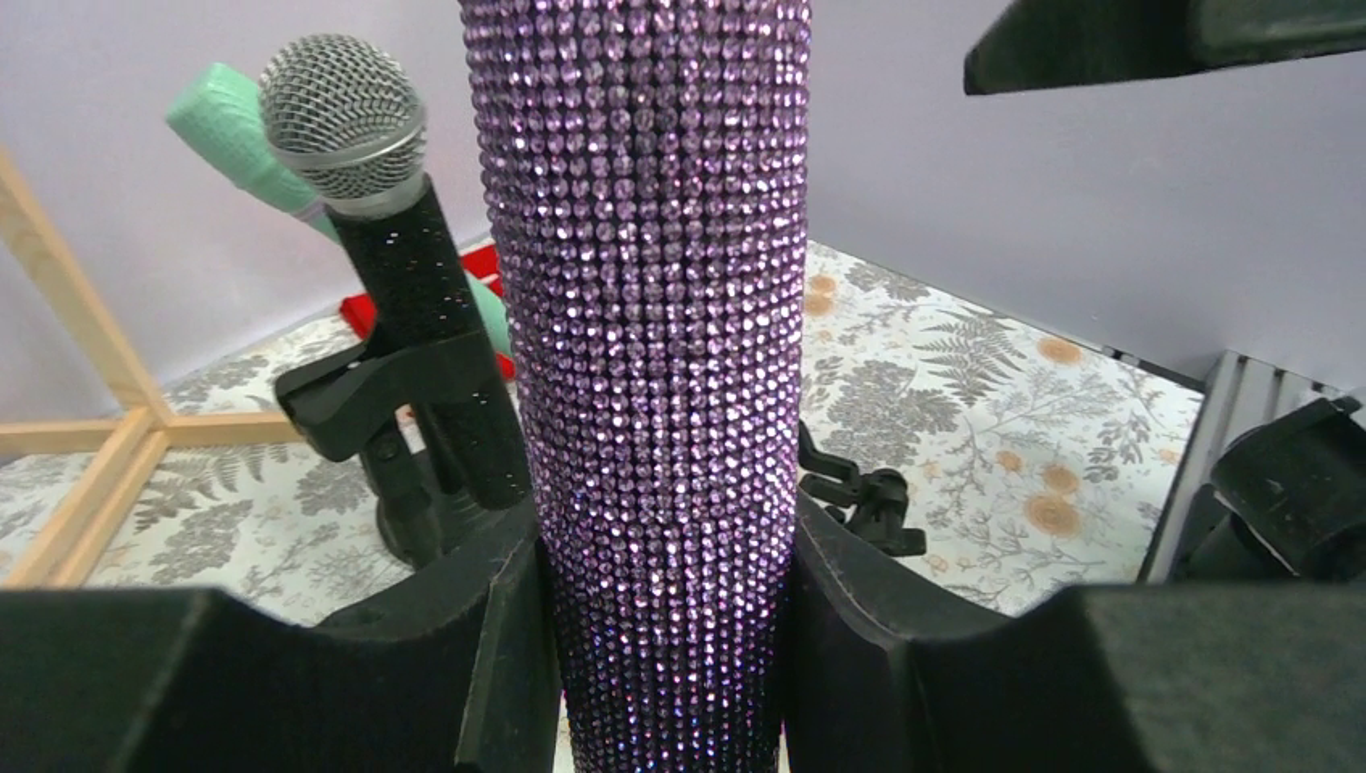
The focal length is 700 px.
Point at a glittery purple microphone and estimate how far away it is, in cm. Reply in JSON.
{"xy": [641, 92], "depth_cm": 6.9}
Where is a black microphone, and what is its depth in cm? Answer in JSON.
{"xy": [343, 111], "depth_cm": 21.2}
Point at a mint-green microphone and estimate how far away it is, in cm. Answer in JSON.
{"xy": [215, 124], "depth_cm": 29.5}
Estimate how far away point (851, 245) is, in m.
0.867
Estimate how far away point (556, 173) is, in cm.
7.3
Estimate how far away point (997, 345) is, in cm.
66.6
